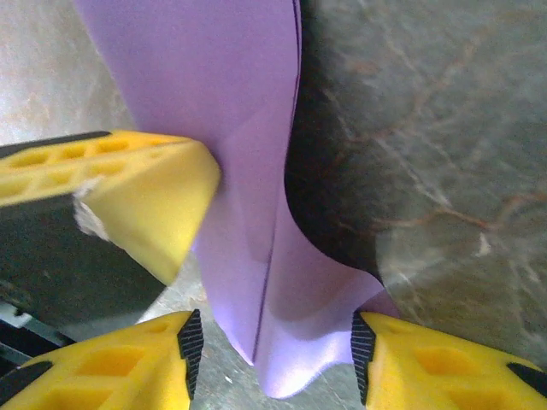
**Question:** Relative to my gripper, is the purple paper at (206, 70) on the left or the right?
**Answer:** Left.

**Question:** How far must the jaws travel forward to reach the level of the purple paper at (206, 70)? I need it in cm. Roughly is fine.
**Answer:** About 3cm.

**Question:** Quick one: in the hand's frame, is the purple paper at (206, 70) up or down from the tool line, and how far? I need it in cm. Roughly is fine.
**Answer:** 6cm up.

